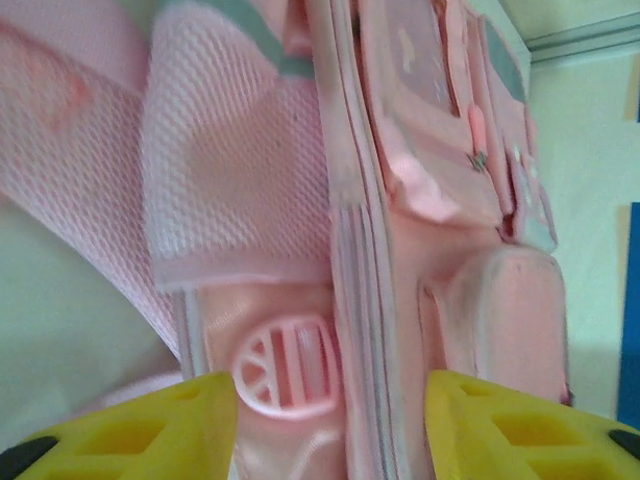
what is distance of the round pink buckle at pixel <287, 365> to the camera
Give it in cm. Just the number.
13.3
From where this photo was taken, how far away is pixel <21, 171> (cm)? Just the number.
12.3
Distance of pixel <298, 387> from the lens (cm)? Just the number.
13.4
